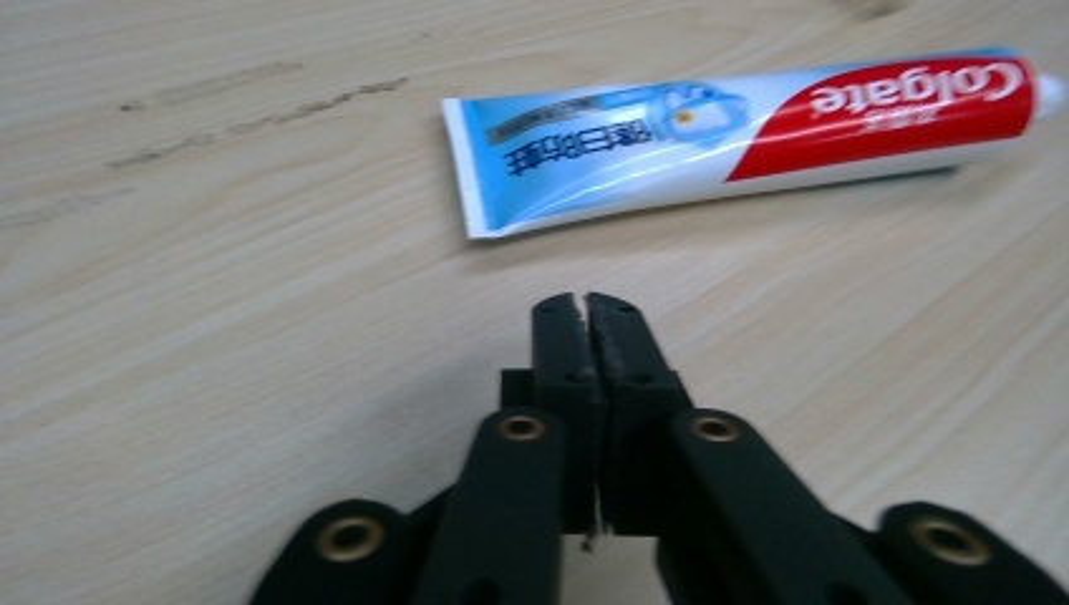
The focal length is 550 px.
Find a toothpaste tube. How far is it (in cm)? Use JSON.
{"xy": [568, 157], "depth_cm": 15.7}
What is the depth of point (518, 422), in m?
0.073
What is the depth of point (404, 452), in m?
0.125
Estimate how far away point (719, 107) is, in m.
0.164
